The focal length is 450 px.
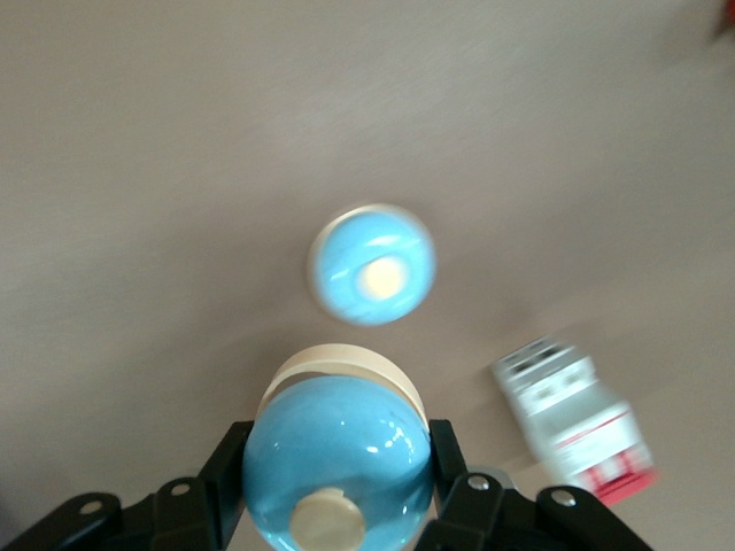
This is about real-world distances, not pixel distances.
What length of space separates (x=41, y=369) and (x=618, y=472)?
309 mm

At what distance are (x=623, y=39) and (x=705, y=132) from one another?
0.242 feet

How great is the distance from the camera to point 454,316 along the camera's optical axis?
262 mm

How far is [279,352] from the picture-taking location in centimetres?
25.6

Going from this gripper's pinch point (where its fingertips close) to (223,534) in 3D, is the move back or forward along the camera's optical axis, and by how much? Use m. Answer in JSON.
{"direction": "back", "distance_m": 0.043}

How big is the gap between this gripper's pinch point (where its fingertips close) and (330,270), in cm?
8.0

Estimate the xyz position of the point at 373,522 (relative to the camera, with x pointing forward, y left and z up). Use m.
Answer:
(0.117, -0.001, -0.065)

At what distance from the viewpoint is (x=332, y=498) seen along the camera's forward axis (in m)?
0.110

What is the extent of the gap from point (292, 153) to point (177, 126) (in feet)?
0.193

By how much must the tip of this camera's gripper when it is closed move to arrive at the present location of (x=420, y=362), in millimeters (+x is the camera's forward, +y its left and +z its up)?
(102, -41, 9)

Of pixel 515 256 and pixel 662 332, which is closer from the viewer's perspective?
pixel 515 256

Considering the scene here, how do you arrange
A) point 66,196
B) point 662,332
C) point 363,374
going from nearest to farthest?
point 363,374 < point 66,196 < point 662,332

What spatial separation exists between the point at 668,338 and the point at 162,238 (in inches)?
12.19

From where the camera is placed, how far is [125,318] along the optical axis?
0.243m

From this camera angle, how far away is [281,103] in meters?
0.227

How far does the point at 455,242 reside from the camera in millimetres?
253

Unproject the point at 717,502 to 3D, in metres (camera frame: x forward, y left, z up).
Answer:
(0.313, -0.246, -0.160)

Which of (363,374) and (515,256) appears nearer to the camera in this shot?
(363,374)

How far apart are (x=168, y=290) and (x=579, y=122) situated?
0.245 metres

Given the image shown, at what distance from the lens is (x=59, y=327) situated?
240 millimetres

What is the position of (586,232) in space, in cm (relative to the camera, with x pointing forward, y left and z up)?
(25.9, -12.6, 2.6)

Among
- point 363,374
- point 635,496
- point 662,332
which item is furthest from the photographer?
point 635,496

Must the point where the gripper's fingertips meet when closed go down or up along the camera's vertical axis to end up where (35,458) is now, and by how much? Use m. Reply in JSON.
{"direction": "down", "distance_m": 0.045}

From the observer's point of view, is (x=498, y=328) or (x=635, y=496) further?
(x=635, y=496)

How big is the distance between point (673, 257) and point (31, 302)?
368 millimetres

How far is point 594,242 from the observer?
0.260 metres

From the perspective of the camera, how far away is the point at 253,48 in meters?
0.220
